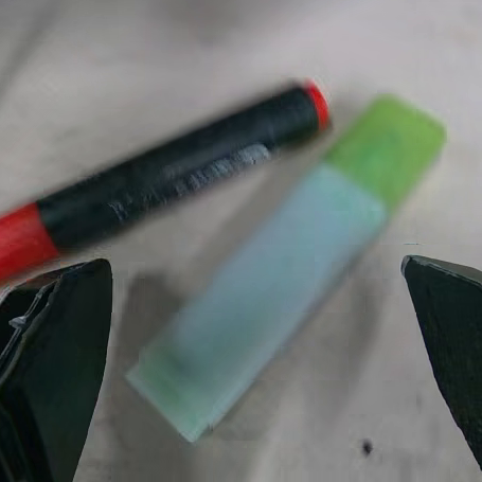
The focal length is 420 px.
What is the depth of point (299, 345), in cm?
10.9
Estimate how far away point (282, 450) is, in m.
0.099
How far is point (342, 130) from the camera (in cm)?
14.0
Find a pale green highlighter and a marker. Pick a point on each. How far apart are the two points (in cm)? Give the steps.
Pale green highlighter: pixel (209, 354), depth ≈ 10.4 cm
Marker: pixel (103, 203), depth ≈ 11.7 cm
Gap in the image plane ≈ 4.8 cm
Depth gap = 11.7 - 10.4 = 1.3 cm
Straight-line distance = √(gap in the image plane² + depth gap²) = √(4.8² + 1.3²) = 5.0 cm
